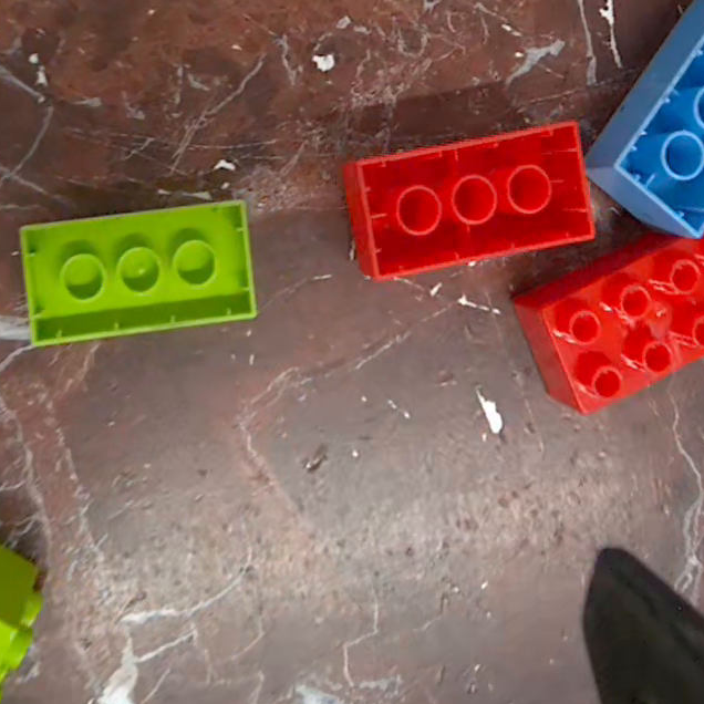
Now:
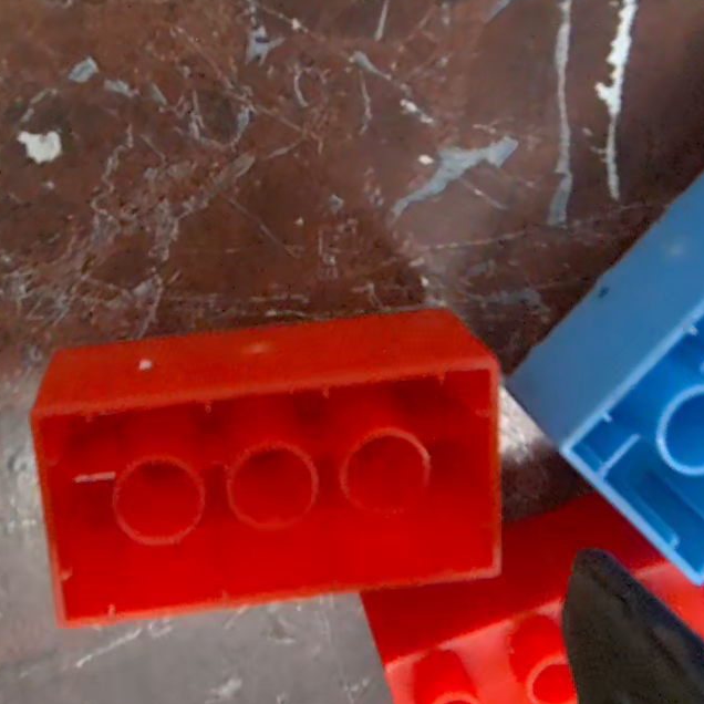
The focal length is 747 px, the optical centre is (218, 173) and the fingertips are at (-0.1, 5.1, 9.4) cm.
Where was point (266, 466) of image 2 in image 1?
[469, 189]
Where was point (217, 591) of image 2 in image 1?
[453, 256]
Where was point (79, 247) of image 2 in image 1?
[345, 114]
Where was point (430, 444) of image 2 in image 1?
[548, 171]
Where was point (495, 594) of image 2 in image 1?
[596, 268]
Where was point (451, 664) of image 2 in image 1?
[576, 303]
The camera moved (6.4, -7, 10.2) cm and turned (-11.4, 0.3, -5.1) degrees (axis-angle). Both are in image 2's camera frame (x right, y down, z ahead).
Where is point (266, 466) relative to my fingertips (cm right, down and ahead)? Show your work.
In image 1: (469, 189)
Lens distortion: small
Corrected for the turn = (469, 189) rotated by (11.4, -0.3, 5.1) degrees = (472, 62)
Shift in y = 62 - 466 = -404 px
Pixels from centre = 62 - 173 = -111 px
Depth = (focal length * move down - pixels from centre * move ahead) / shift = (747 * (-7) - (-111) * 10.2) / (-404) = (-5229 - (-1132.2)) / (-404) = -4096.8 / (-404) = 10.1 cm
Right of the camera ≈ 0.7 cm
Down from the camera ≈ 3.7 cm
Offset = (right, down, depth) - fingertips = (0.7, 3.7, 10.1) - (-0.1, 5.1, 9.4) = (0.8, -1.4, 0.7) cm
If I closed now, would that point be between the fingertips? maybe
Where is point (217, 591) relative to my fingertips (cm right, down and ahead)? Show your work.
In image 1: (453, 256)
Lens distortion: small
Corrected for the turn = (453, 256) rotated by (11.4, -0.3, 5.1) degrees = (446, 127)
Shift in y = 127 - 591 = -464 px
Pixels from centre = 127 - 173 = -46 px
Depth = (focal length * move down - pixels from centre * move ahead) / shift = (747 * (-7) - (-46) * 10.2) / (-464) = (-5229 - (-469.2)) / (-464) = -4759.8 / (-464) = 10.3 cm
Right of the camera ≈ 0.0 cm
Down from the camera ≈ 5.4 cm
Offset = (right, down, depth) - fingertips = (0.0, 5.4, 10.3) - (-0.1, 5.1, 9.4) = (0.1, 0.3, 0.9) cm
If I closed now, would that point be between the fingertips? maybe
